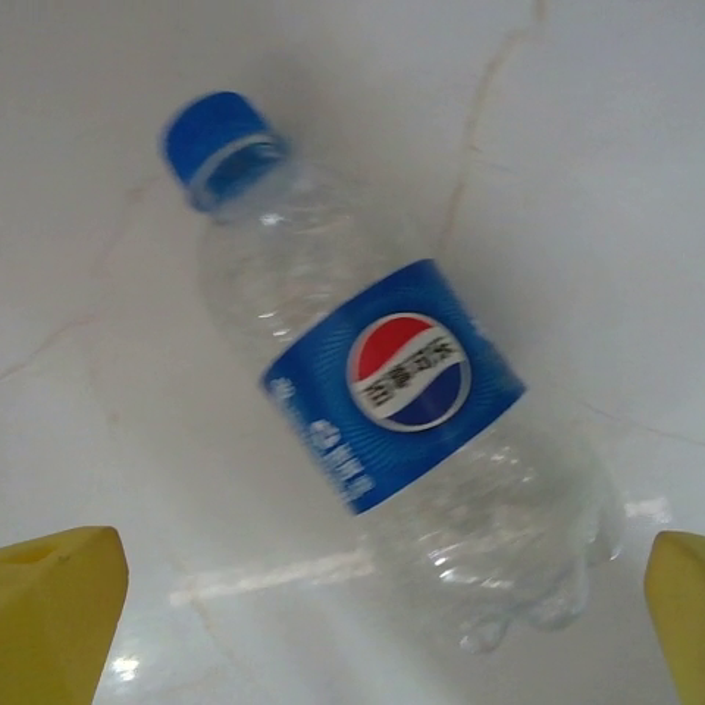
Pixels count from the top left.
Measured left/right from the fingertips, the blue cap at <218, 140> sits 4.5 centimeters left.
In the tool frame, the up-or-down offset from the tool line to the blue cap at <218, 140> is 5.4 centimeters up.
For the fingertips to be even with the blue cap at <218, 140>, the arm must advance 9.1 centimeters.
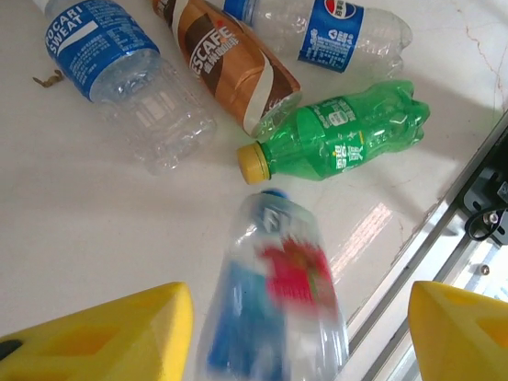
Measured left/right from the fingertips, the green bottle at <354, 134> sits 4.2 centimeters right.
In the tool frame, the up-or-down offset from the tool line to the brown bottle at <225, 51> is 3.3 centimeters up.
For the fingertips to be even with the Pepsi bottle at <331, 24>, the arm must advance 23.6 centimeters.
